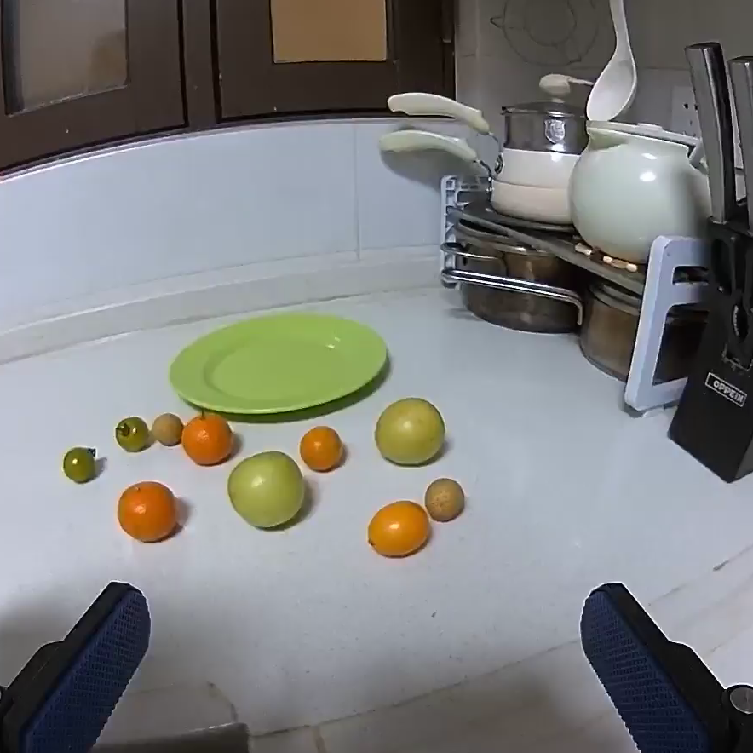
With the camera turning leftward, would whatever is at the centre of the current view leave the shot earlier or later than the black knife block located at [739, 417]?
later
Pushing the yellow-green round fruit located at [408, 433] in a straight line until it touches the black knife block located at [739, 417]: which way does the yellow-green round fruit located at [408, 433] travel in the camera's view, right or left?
right
